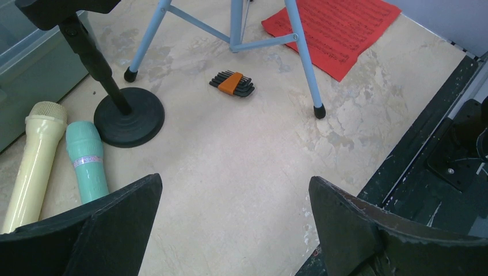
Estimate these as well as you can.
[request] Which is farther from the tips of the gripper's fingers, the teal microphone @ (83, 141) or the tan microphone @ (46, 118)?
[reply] the tan microphone
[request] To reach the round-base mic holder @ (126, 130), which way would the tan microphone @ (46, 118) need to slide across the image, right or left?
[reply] right
